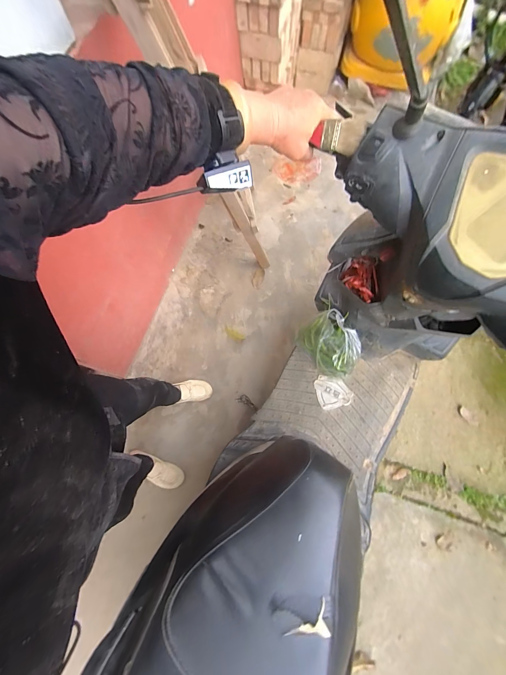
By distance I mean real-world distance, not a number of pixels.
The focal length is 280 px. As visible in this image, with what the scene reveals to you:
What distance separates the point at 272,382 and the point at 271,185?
1.276 m

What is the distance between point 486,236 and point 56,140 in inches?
17.72

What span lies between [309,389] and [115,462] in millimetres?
738

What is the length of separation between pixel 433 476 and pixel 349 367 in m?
0.840

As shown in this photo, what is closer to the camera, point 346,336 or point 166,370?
point 346,336

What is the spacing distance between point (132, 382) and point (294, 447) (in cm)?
49.2

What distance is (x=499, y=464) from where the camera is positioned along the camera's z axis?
4.368ft

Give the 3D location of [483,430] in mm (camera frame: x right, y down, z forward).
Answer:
(1146, 463, 1371)

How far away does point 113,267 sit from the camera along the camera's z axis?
1.032 meters

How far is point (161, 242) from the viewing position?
4.441 feet

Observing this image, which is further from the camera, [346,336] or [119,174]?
[346,336]

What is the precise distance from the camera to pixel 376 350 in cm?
99.4

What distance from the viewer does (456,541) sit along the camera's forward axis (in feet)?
4.046

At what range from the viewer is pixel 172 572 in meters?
0.526

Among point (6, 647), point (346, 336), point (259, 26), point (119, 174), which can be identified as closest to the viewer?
point (6, 647)

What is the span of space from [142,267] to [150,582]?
109.4 centimetres

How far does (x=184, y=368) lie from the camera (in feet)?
4.629

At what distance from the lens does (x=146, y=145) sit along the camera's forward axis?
0.888 ft

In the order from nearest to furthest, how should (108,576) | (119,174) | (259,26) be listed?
(119,174), (108,576), (259,26)

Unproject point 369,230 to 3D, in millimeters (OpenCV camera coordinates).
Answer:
(242, -223, 574)

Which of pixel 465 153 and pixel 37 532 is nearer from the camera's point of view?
pixel 37 532

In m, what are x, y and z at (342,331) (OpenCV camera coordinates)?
(0.306, -0.020, 0.938)

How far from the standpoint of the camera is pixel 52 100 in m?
0.193
